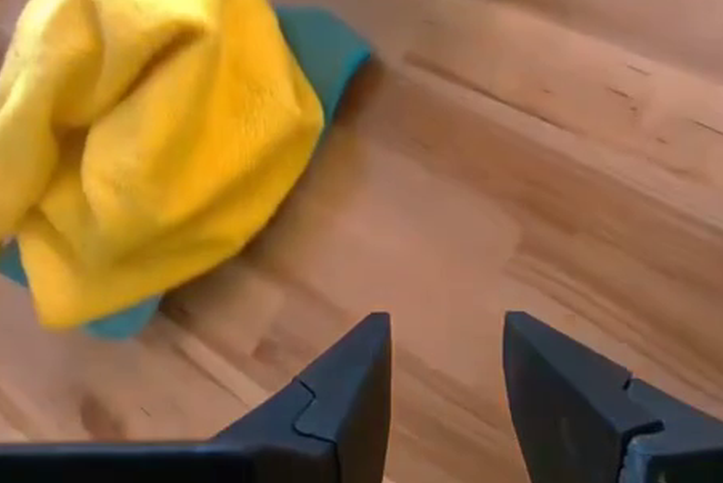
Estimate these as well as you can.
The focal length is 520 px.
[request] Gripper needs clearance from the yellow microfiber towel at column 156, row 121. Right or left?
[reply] right
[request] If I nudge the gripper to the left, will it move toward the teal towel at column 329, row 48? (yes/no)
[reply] yes
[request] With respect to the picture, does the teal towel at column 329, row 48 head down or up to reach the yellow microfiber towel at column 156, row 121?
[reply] down
